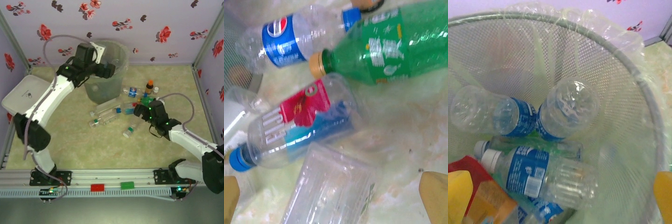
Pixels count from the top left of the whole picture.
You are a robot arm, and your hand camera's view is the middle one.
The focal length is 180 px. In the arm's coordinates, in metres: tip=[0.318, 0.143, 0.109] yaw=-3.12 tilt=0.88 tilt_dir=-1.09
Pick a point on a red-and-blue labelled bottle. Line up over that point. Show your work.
Red-and-blue labelled bottle: pixel (301, 123)
Going straight down, the gripper lands at: (359, 180)
Offset right in the image: about -0.049 m
Offset up in the image: about 0.049 m
Image right, in the arm's axes = (cos(yaw), sin(yaw)) = (cos(-3.12), sin(-3.12)) = (-1.000, -0.022)
Image up, in the arm's axes = (-sin(yaw), cos(yaw)) = (0.022, -1.000)
Move = offset right * image right + offset up * image up = -0.049 * (-1.000, -0.022) + 0.049 * (0.022, -1.000) = (0.050, -0.048) m
Goal = tip + move = (0.318, 0.143) + (0.050, -0.048) = (0.368, 0.095) m
Length of the move = sqrt(0.050^2 + (-0.048)^2) = 0.069 m
Lined up before moving (within 0.02 m)? 0.069 >= 0.02, so no
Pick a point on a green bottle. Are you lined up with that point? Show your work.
Green bottle: pixel (393, 44)
Going straight down, the gripper lands at: (359, 180)
Offset right in the image: about 0.039 m
Offset up in the image: about 0.096 m
Image right, in the arm's axes = (cos(yaw), sin(yaw)) = (cos(-3.12), sin(-3.12)) = (-1.000, -0.022)
Image up, in the arm's axes = (-sin(yaw), cos(yaw)) = (0.022, -1.000)
Move = offset right * image right + offset up * image up = 0.039 * (-1.000, -0.022) + 0.096 * (0.022, -1.000) = (-0.037, -0.097) m
Goal = tip + move = (0.318, 0.143) + (-0.037, -0.097) = (0.281, 0.046) m
Length of the move = sqrt((-0.037)^2 + (-0.097)^2) = 0.104 m
Lined up (within 0.02 m)? 0.104 >= 0.02, so no
